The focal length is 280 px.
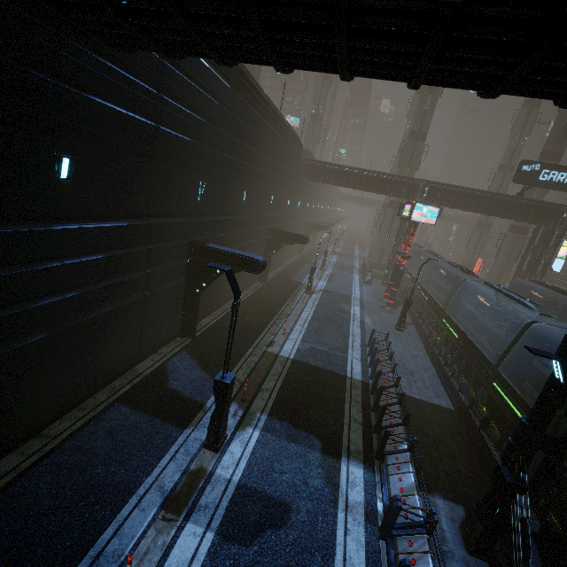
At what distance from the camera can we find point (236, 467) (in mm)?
8273

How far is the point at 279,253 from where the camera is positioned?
32.0 meters

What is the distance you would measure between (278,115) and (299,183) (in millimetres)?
11124

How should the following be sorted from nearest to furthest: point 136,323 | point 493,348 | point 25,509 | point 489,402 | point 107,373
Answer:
point 25,509 → point 107,373 → point 136,323 → point 489,402 → point 493,348

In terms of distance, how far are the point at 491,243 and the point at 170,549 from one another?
8275cm

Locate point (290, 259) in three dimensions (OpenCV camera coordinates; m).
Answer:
(0.89, -3.27, 38.03)

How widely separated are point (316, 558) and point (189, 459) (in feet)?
13.4

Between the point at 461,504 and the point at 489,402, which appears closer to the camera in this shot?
the point at 461,504

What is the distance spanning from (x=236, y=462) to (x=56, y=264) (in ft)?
24.2

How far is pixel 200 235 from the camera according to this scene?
1388 cm

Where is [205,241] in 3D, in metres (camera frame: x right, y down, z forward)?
(-3.97, -2.13, 14.36)

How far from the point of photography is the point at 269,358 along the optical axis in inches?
554

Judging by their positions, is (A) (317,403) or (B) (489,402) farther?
(B) (489,402)

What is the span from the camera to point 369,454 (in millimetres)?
9695

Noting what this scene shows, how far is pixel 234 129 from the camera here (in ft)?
46.9

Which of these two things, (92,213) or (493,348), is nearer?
(92,213)

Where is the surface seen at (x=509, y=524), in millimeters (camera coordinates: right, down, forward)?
(5296, 5628, 6633)

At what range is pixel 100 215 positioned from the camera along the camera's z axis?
8.36m

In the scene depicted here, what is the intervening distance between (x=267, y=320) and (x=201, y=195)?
8.69 m

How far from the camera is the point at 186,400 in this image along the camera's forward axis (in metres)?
10.4

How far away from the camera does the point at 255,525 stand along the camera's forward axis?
22.7ft

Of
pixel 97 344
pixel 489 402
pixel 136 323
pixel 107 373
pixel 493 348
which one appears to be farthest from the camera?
pixel 493 348

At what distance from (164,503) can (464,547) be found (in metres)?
7.83
